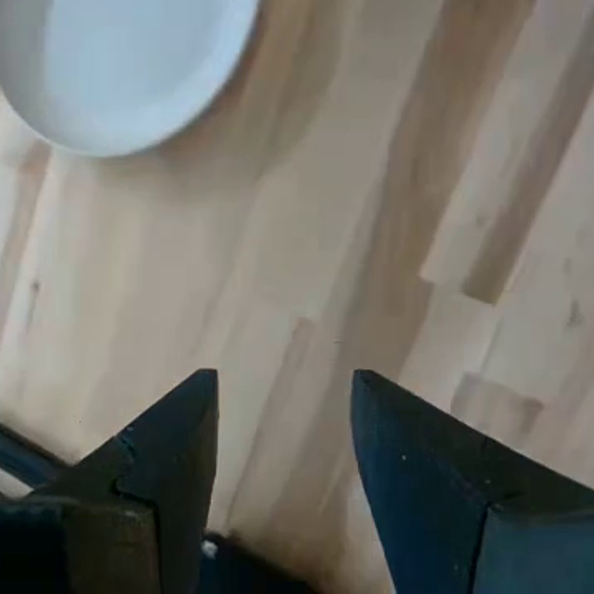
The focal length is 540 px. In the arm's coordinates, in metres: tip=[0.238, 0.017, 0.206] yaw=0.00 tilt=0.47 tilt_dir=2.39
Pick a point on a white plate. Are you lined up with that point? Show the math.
White plate: pixel (113, 68)
Going straight down, the gripper lands at: (391, 321)
Offset right in the image ≈ -0.181 m
Offset up in the image ≈ 0.169 m
Image right, in the arm's axes = (cos(yaw), sin(yaw)) = (cos(0.00), sin(0.00)) = (1.000, 0.000)
Image up, in the arm's axes = (-sin(yaw), cos(yaw)) = (0.000, 1.000)
Move = offset right · image right + offset up · image up = -0.181 · (1.000, 0.000) + 0.169 · (0.000, 1.000) = (-0.181, 0.169) m
Target = tip + move = (0.238, 0.017) + (-0.181, 0.169) = (0.057, 0.186) m
Length of the move = √((-0.181)² + 0.169²) = 0.248 m
Lined up (within 0.02 m)? 0.248 ≥ 0.02, so no
